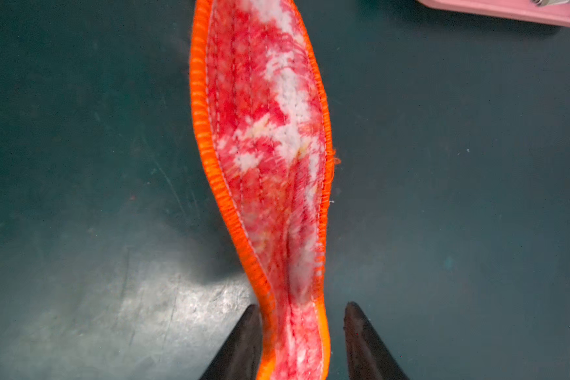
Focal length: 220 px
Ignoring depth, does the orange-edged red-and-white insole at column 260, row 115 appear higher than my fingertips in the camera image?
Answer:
Yes.
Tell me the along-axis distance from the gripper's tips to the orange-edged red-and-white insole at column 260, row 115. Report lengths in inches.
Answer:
1.9 inches or so.
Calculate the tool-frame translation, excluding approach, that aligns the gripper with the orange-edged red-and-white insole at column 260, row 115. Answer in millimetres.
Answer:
Shift 22 millimetres left and 72 millimetres up.
